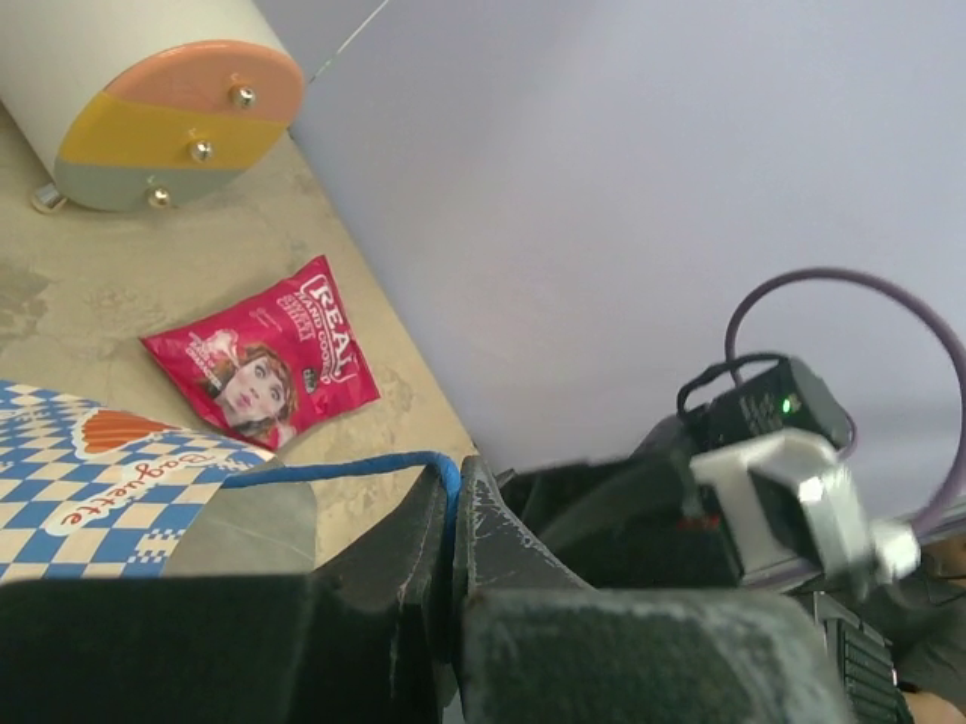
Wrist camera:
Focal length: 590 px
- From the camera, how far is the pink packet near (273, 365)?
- 617mm
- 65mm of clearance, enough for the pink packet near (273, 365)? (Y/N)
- N
